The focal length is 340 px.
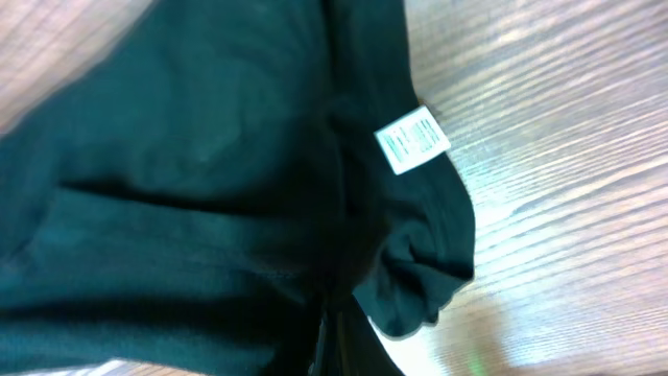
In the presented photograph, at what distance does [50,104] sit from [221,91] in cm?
10.7

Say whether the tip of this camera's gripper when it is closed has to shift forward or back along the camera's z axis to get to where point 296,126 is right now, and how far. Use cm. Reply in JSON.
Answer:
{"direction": "forward", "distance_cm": 9.9}

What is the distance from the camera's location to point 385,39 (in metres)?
0.168

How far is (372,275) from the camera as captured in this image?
0.217 metres

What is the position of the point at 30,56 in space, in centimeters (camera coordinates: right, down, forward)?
(-16.7, -7.2, 18.7)

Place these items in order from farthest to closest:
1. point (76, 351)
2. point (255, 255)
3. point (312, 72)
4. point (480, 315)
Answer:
1. point (76, 351)
2. point (480, 315)
3. point (255, 255)
4. point (312, 72)

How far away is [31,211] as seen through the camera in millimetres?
234

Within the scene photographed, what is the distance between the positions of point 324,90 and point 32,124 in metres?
0.182

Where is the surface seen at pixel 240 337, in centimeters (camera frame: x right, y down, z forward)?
(-6.9, 11.6, 25.9)

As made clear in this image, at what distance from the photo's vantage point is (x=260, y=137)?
198mm

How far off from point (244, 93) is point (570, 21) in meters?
0.165

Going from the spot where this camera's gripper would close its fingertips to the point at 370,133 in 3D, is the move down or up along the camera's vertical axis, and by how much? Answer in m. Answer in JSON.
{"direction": "up", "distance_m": 0.065}

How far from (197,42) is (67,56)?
0.076 m

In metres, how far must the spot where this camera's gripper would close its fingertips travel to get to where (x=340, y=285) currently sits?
0.134

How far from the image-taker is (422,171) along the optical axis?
0.195 m

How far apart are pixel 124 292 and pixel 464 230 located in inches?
10.02

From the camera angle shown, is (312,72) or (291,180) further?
(291,180)

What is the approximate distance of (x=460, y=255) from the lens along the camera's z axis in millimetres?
216

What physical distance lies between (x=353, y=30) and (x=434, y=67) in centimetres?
4.5

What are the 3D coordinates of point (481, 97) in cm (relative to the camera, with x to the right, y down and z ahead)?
(7.9, -4.7, 17.7)

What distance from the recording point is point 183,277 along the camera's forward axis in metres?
0.247

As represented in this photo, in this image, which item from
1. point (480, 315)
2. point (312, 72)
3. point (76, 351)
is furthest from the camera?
point (76, 351)

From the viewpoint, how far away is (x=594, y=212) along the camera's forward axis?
203 millimetres

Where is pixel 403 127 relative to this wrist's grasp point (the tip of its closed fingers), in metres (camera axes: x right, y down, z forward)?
(0.040, -0.067, 0.090)

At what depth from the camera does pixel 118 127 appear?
20.2 centimetres

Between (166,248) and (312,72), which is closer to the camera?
(312,72)

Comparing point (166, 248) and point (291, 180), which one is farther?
point (166, 248)
